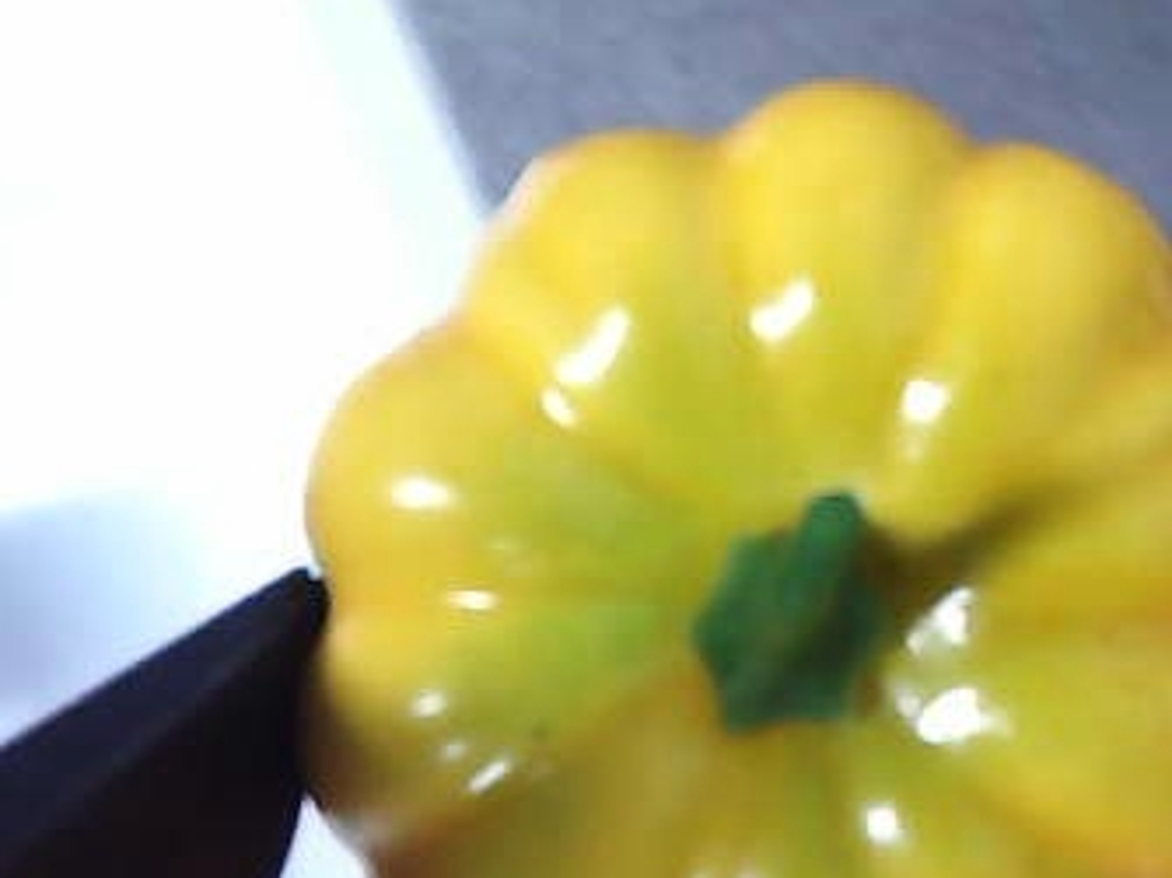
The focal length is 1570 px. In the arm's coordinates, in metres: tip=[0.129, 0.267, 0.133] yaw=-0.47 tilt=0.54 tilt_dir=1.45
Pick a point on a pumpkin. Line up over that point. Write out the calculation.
Pumpkin: at (820, 575)
Where the gripper would land: (823, 614)
Offset right in the image ≈ 0.004 m
Offset up in the image ≈ 0.005 m
Image right, in the arm's axes = (cos(yaw), sin(yaw)) = (cos(-0.47), sin(-0.47)) = (0.892, -0.453)
Image up, in the arm's axes = (-sin(yaw), cos(yaw)) = (0.453, 0.892)
Move = offset right · image right + offset up · image up = 0.004 · (0.892, -0.453) + 0.005 · (0.453, 0.892) = (0.006, 0.003) m
Target = tip + move = (0.129, 0.267) + (0.006, 0.003) = (0.135, 0.270) m
Distance to move = √(0.006² + 0.003²) = 0.007 m
Lined up already (within 0.02 m)? 0.007 < 0.02, so yes
